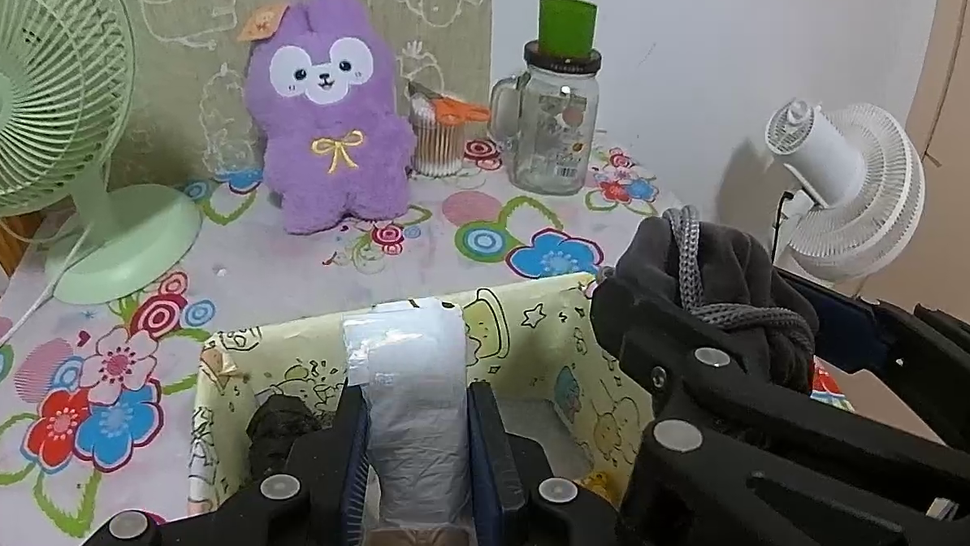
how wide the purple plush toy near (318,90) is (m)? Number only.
0.124
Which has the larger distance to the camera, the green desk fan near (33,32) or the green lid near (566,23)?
green lid
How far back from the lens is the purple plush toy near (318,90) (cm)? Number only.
40.1
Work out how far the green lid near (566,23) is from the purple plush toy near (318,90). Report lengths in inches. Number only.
8.7
